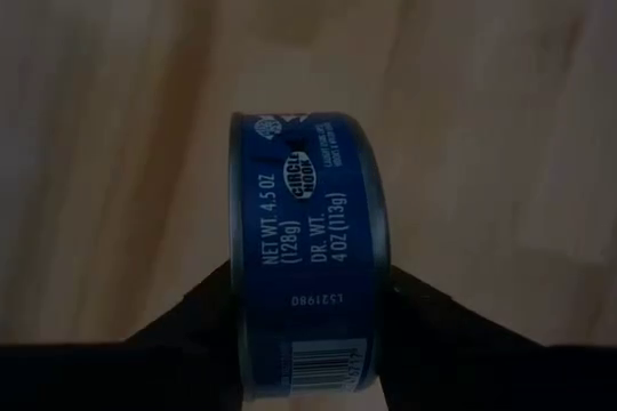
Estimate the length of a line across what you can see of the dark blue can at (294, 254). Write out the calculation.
Physical span ≈ 3.4 cm
Opposite edges: (231, 256), (389, 253)
Apparent span = √((389 − 231)² + (256 − 253)²) = 158 px
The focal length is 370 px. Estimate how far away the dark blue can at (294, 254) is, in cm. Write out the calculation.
Depth = focal length × physical span ÷ apparent span = 370 × 3.4 ÷ 158 = 8.0 cm
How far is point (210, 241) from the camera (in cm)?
23.6
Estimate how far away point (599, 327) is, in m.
0.18
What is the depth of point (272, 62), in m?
0.23
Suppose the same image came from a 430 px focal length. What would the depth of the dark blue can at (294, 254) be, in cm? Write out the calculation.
Depth = focal length × physical span ÷ apparent span = 430 × 3.4 ÷ 158 = 9.3 cm
